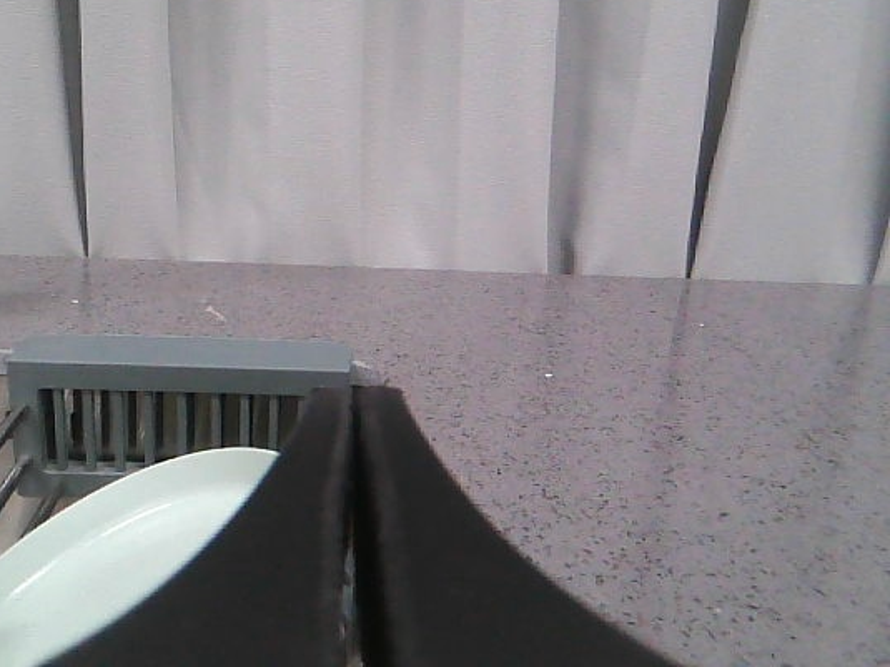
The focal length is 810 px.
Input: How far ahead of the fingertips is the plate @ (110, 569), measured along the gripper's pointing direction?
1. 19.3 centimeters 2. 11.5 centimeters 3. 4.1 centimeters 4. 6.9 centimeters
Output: 1.
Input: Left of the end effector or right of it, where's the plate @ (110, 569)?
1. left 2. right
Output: 1.
